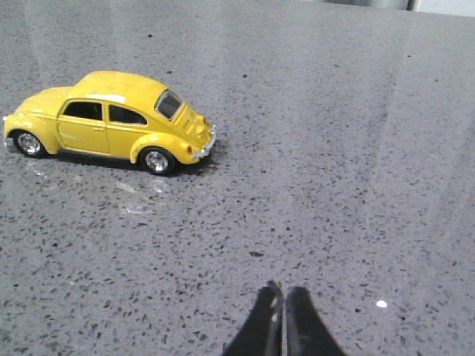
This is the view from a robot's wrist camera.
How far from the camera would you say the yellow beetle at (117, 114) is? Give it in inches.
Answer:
8.6 in
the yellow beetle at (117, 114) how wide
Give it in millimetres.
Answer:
47 mm
